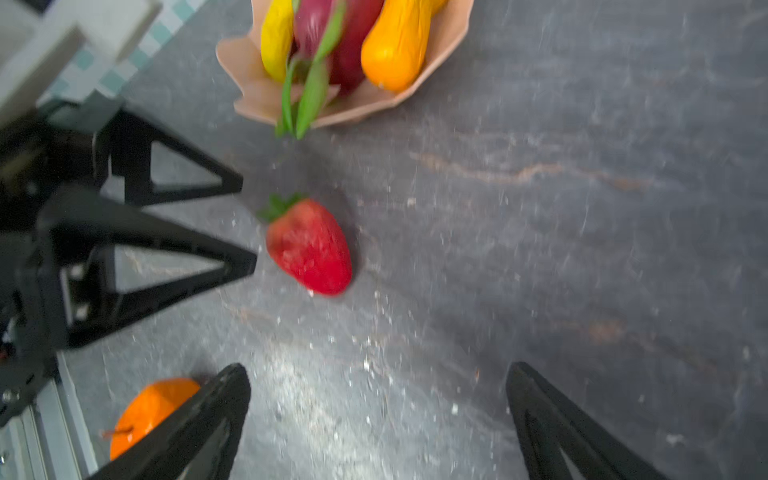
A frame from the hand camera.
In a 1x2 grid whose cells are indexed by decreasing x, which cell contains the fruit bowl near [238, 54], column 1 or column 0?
Column 1
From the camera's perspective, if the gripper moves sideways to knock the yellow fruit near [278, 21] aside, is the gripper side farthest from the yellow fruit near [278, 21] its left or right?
Right
